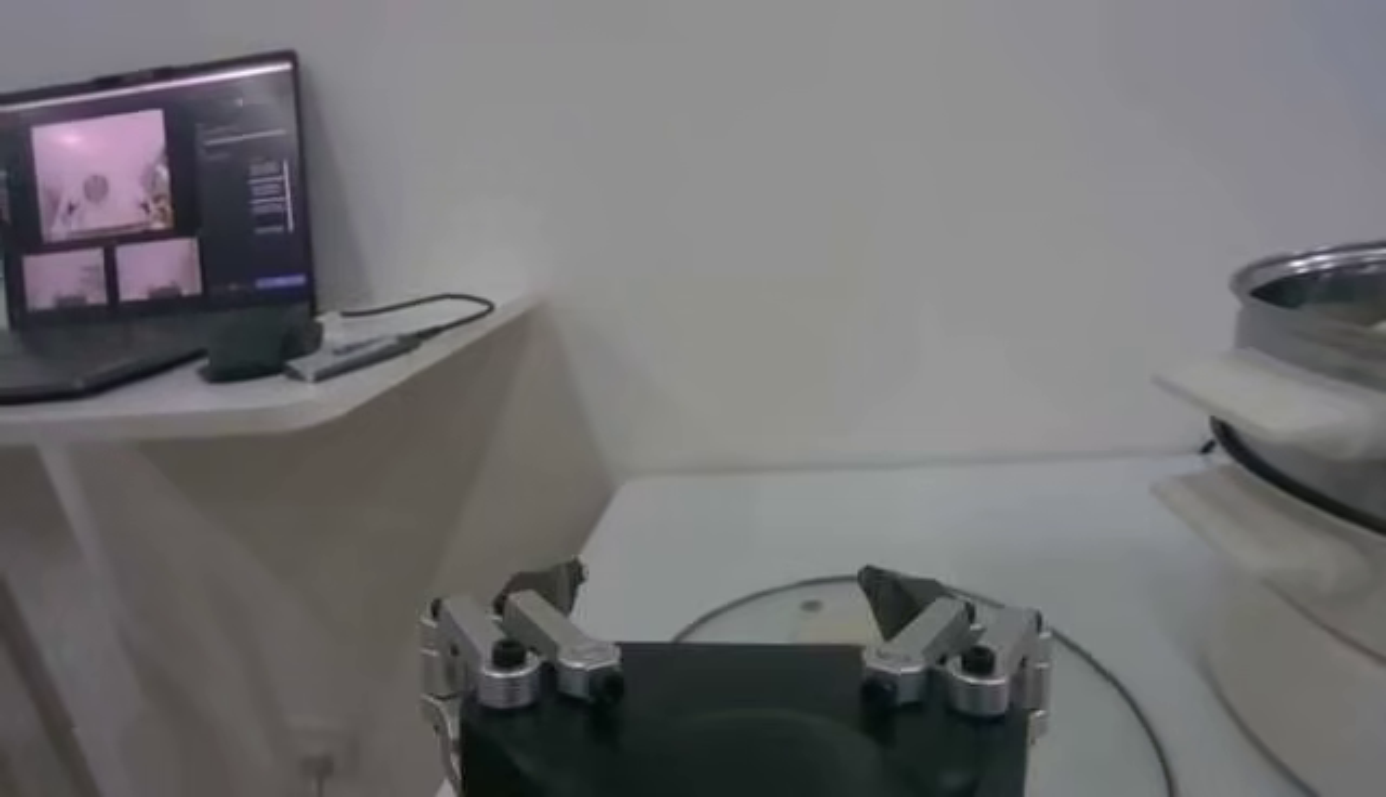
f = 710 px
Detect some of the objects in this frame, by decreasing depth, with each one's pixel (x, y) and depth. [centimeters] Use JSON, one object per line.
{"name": "black laptop", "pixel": [141, 213], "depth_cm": 71.8}
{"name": "white electric pot", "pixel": [1317, 700], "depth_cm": 30.6}

